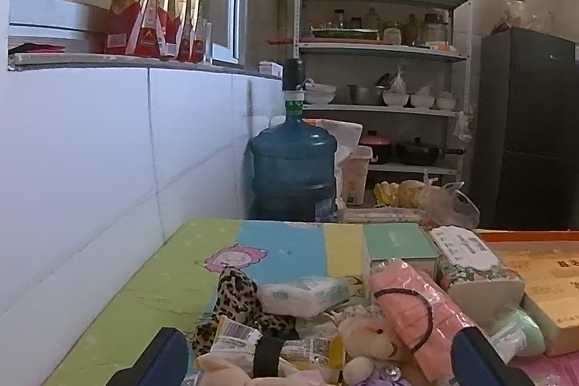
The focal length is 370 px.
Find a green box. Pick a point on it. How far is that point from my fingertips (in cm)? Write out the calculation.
Where the fingertips would meet: pixel (320, 325), depth ≈ 13.1 cm
Green box: pixel (399, 246), depth ≈ 34.9 cm
Ahead = object depth − fingertip depth = 34.9 − 13.1 = 21.8 cm
Right of the fingertips ≈ 7.7 cm
Down from the fingertips ≈ -1.9 cm
Total distance = √(ahead² + right² + down²) = √(21.8² + 7.7² + (-1.9)²) = 23.2 cm
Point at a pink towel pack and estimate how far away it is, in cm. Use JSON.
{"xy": [420, 315], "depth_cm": 25.0}
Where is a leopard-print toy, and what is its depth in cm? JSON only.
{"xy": [236, 306], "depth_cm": 30.8}
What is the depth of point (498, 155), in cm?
186.8
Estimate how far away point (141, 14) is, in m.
0.37
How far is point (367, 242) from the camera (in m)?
0.36
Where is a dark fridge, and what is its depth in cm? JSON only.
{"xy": [533, 125], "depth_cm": 172.1}
